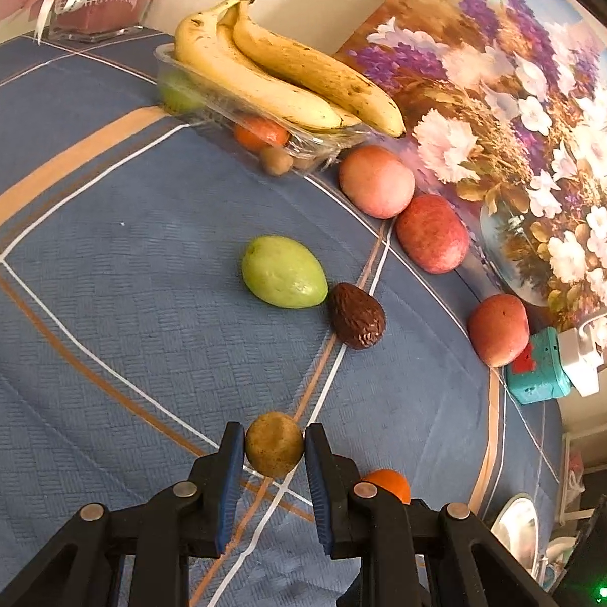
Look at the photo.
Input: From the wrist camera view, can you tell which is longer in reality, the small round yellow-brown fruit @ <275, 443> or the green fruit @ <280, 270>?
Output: green fruit
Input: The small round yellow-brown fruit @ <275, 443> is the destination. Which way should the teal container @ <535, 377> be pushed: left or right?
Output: left
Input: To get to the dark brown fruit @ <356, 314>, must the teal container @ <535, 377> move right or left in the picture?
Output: left
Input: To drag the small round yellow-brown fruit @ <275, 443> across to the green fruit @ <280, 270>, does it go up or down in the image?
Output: up
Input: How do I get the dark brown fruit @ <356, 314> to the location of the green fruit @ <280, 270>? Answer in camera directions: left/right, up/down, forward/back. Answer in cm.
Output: left 4.7; up 2.0; back 2.4
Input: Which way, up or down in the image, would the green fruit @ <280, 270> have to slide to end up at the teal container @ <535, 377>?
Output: down
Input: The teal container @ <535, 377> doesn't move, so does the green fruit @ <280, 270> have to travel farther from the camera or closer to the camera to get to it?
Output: farther
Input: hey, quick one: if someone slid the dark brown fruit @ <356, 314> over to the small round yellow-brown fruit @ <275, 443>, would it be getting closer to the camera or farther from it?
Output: closer
